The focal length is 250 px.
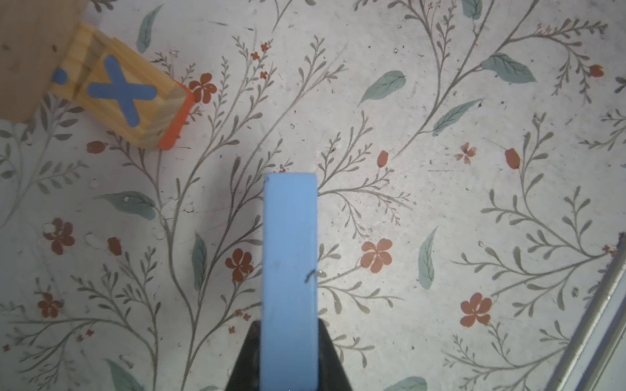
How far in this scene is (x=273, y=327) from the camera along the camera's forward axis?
6.8cm

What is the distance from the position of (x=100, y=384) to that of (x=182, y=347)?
0.049 m

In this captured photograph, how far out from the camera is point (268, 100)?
0.415 ft

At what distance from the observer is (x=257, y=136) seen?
12.7 cm

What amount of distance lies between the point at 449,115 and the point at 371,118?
0.042 metres

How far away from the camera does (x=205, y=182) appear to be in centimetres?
12.5

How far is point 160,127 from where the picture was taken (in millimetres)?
102

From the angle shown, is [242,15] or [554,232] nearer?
[242,15]

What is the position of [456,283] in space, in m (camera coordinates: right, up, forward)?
(0.078, -0.045, 0.144)

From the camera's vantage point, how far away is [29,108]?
8.3cm

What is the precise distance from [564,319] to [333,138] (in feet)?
0.525

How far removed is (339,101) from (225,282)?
0.109 m

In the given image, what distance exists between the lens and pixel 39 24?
0.074 metres

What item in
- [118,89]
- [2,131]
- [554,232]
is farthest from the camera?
[554,232]

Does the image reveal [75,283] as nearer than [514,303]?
Yes

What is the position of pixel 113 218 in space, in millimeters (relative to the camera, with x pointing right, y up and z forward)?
(-105, -11, 120)

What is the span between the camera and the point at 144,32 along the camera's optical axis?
0.117 meters

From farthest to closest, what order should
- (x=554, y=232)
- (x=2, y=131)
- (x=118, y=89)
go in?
(x=554, y=232), (x=2, y=131), (x=118, y=89)

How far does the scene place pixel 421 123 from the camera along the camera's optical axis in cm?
13.7

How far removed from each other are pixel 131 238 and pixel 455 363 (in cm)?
18.9

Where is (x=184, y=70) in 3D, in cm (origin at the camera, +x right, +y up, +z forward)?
(-6.7, 6.0, 12.1)

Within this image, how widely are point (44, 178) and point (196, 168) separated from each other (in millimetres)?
79
